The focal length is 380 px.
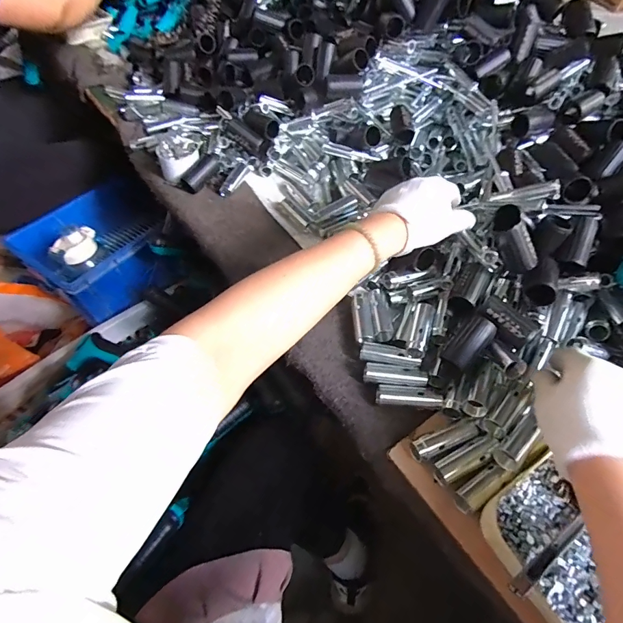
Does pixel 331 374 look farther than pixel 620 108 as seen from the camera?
No

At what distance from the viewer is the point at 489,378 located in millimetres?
415

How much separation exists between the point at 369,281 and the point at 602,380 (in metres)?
0.281

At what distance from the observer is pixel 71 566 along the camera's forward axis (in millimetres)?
217

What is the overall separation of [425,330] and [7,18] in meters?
0.974

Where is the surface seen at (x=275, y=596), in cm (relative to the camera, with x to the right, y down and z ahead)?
(-4.5, 35.5, 47.7)

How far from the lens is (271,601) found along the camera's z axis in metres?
0.468

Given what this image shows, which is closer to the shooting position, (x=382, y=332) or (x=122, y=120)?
(x=382, y=332)

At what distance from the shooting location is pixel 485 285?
45.8cm

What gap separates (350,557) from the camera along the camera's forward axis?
739 mm

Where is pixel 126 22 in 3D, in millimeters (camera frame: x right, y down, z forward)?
(-466, -728, 967)

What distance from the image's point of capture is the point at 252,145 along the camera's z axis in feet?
2.169

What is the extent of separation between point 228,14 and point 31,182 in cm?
76.0

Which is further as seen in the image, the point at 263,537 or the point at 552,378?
the point at 263,537

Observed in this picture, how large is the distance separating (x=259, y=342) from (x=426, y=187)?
0.824 feet

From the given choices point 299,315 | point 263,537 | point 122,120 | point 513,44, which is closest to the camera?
point 299,315

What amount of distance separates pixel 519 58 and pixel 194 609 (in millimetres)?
900

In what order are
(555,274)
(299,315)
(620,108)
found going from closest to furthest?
(299,315) < (555,274) < (620,108)

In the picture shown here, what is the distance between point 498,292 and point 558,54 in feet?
1.462

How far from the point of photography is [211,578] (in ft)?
1.422

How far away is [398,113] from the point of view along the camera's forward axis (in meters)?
0.632

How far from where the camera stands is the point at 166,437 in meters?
0.259

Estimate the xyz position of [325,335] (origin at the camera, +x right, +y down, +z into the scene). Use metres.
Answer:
(0.018, 0.031, 0.481)
